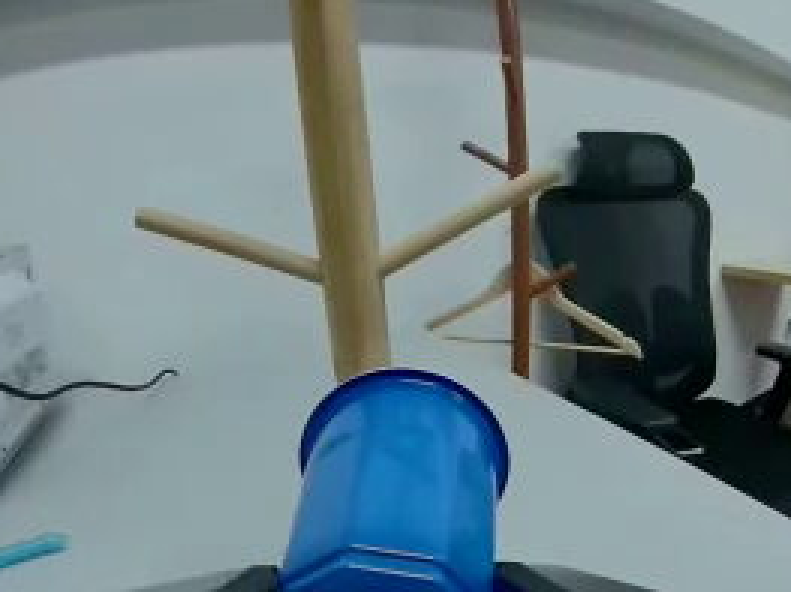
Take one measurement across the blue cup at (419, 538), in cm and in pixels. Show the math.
Actual size: about 4.5 cm
Edge pixels: (294, 526), (495, 546)
Apparent size = sqrt((495 - 294)^2 + (546 - 526)^2) = 202 px
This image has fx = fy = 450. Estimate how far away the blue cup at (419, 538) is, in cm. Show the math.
Depth = focal length * actual size / apparent size = 450 * 4.5 / 202 = 10.0 cm
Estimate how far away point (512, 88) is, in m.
0.652
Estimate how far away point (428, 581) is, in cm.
8.2
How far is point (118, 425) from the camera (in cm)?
55.0
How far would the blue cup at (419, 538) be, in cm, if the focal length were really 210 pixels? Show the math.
Depth = focal length * actual size / apparent size = 210 * 4.5 / 202 = 4.7 cm
